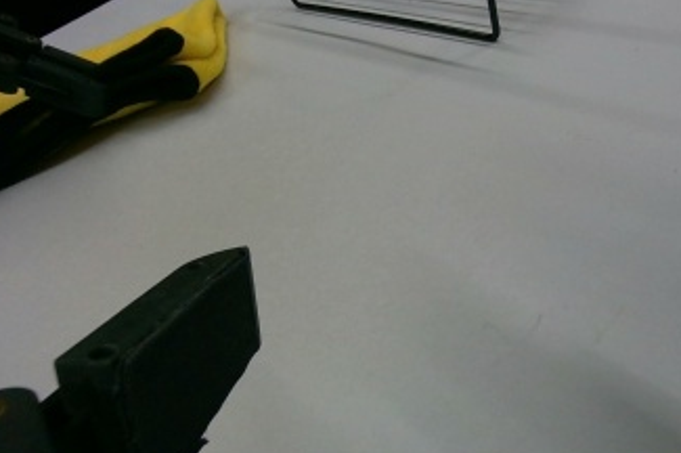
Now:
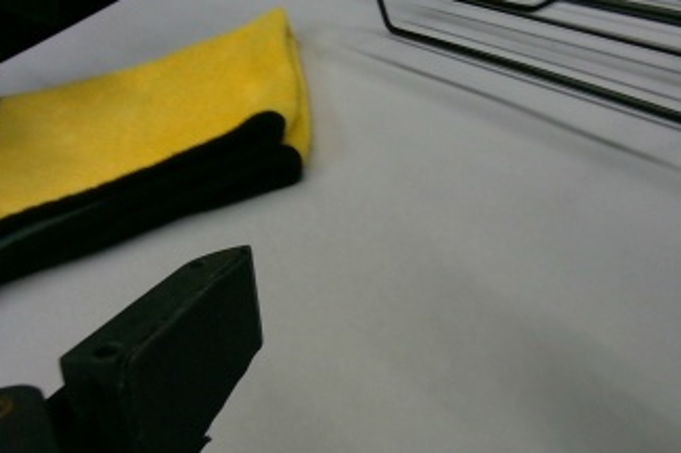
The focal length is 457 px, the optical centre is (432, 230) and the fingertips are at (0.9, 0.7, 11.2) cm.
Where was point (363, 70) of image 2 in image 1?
[271, 34]
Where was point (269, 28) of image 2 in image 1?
[199, 7]
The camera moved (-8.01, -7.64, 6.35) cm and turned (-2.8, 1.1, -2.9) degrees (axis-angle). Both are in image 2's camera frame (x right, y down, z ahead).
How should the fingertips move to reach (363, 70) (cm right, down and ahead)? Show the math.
Same point in image 1: (271, 34)
Lens distortion: small
Without the rotation = (271, 34) rotated by (2.8, -1.1, 2.9) degrees = (268, -3)
Shift in x = 268 - 363 = -95 px
Pixels from centre = 268 - 432 = -164 px
Depth = (focal length * move right - pixels from centre * move ahead) / shift = (457 * (-8.01) - (-164) * 6.35) / (-95) = (-3660.57 - (-1041.4)) / (-95) = -2619.17 / (-95) = 27.6 cm
Right of the camera = (x - centre x) * depth / focal length = (363 - 432) * 27.6 / 457 = -4.2 cm
Down from the camera = (y - centre y) * depth / focal length = (70 - 230) * 27.6 / 457 = -9.7 cm
From the fingertips = (right, down, depth) - fingertips = (-4.2, -9.7, 27.6) - (0.9, 0.7, 11.2) = (-5.1, -10.4, 16.4) cm
Between the fingers? no
